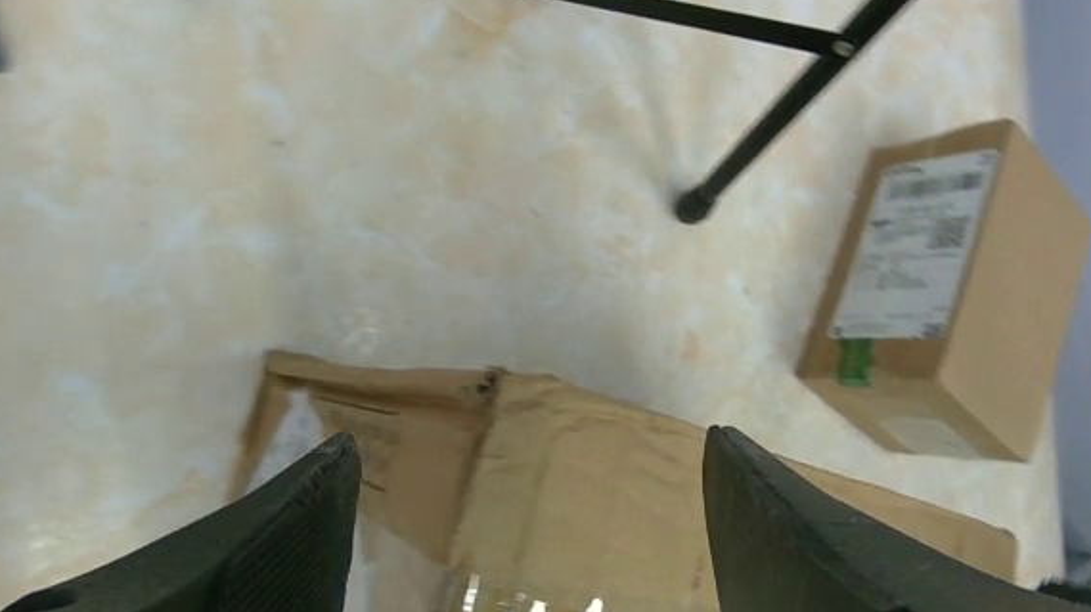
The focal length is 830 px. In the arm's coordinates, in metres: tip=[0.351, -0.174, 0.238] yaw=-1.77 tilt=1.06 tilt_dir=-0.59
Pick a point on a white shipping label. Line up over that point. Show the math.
White shipping label: at (896, 303)
Going straight down, the gripper lands at: (226, 418)
Gap right in the picture ≈ 0.367 m
Gap up in the picture ≈ 0.065 m
Picture right, in the arm's axes = (cos(yaw), sin(yaw)) = (cos(-1.77), sin(-1.77)) = (-0.198, -0.980)
Picture up, in the arm's axes = (-sin(yaw), cos(yaw)) = (0.980, -0.198)
Move = gap right × picture right + gap up × picture up = 0.367 × (-0.198, -0.980) + 0.065 × (0.980, -0.198) = (-0.009, -0.373) m
Target = tip + move = (0.351, -0.174) + (-0.009, -0.373) = (0.342, -0.547) m
Distance to move = √((-0.009)² + (-0.373)²) = 0.373 m
Lined up already (within 0.02 m)? 0.373 ≥ 0.02, so no
